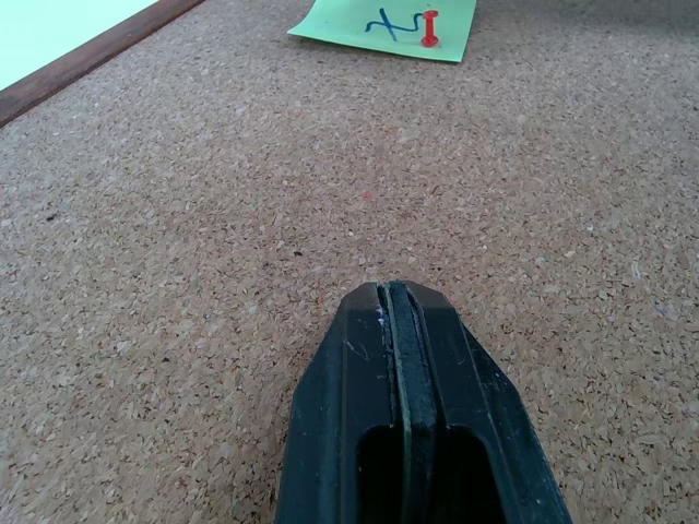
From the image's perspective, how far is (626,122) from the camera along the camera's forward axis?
147mm

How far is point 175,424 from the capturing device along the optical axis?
91mm

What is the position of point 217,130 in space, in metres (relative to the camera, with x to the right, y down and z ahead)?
(-0.047, -0.047, 0.151)

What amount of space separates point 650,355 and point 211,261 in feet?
0.361

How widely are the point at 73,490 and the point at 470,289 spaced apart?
9.6 cm

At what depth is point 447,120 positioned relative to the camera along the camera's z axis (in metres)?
0.150

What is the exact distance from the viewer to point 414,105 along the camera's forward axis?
6.13 inches

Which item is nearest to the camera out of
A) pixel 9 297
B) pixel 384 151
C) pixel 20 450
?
pixel 20 450

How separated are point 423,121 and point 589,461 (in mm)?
113

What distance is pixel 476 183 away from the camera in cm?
13.1

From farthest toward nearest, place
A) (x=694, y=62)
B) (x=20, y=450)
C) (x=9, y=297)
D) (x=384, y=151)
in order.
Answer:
1. (x=694, y=62)
2. (x=384, y=151)
3. (x=9, y=297)
4. (x=20, y=450)

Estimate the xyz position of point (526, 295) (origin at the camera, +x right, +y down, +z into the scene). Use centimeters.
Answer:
(4.4, 0.8, 10.7)

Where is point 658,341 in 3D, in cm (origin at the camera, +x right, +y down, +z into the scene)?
(7.2, 1.8, 9.8)

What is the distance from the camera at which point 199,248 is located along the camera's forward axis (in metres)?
0.119

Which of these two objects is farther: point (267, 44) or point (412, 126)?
point (267, 44)

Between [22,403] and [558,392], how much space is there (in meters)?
0.118

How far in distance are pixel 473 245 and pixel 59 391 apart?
0.107 metres

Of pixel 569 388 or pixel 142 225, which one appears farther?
pixel 142 225

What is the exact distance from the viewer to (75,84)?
17.3 centimetres

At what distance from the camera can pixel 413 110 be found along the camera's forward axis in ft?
0.505

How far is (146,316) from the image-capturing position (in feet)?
0.350

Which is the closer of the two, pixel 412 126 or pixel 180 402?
pixel 180 402

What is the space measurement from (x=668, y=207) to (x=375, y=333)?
0.104 m
